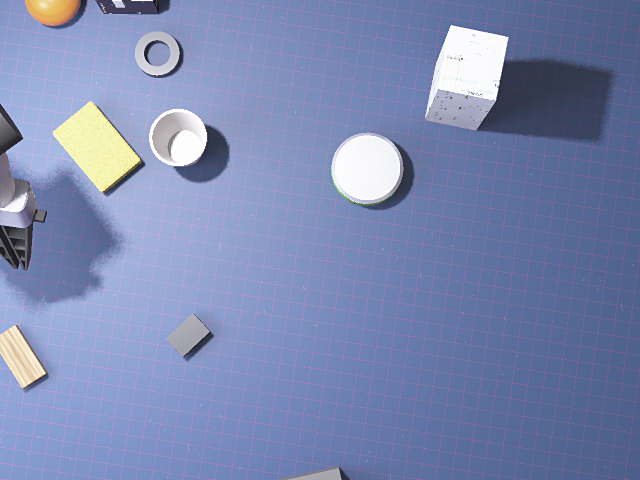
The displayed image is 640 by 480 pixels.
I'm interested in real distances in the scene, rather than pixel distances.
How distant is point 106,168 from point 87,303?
6.44 inches

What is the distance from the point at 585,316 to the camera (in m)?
1.83

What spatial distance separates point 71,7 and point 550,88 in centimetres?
58.2

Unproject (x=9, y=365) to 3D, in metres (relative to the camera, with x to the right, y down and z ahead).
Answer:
(-0.367, 0.148, 1.806)

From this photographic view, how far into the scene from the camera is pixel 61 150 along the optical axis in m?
1.84

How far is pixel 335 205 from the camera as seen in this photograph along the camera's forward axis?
183.7 centimetres

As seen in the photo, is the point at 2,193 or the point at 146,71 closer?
the point at 2,193

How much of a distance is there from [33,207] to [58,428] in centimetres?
34.7

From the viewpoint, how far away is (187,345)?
180.6cm

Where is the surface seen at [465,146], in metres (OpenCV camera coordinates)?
(0.175, -0.113, 1.842)

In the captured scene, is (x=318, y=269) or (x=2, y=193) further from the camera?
(x=318, y=269)

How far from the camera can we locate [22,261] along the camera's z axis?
1.69 meters

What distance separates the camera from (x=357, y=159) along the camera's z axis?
1.81m

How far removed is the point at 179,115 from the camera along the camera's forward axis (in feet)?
5.83

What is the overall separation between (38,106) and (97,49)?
0.10 meters

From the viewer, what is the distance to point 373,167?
1805mm
